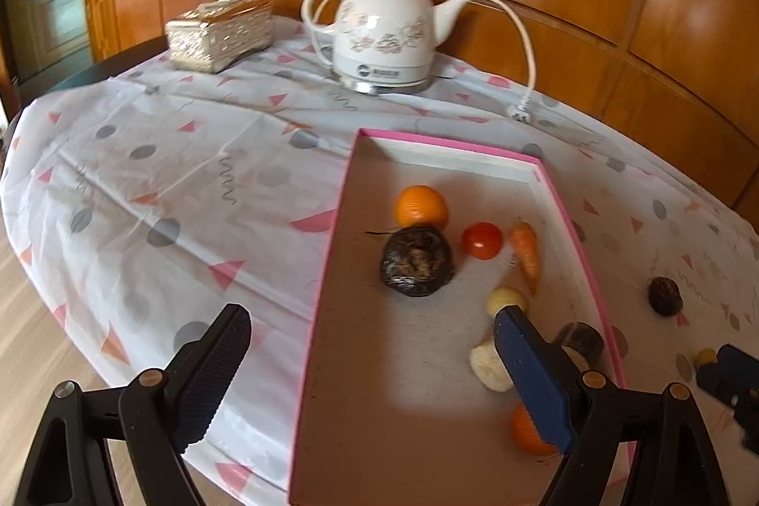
> Give me the depth of the white floral kettle near (388,29).
1: 38.1 centimeters
2: 59.0 centimeters
3: 24.6 centimeters
4: 15.9 centimeters
1: 38.1 centimeters
> Distance of the small carrot near (522,235) from the lens?
1: 24.1 centimeters
2: 51.9 centimeters
1: 24.1 centimeters
> Would a ruler show the dark round fruit near (415,262) as wider than 7 centimeters?
1: Yes
2: No
2: No
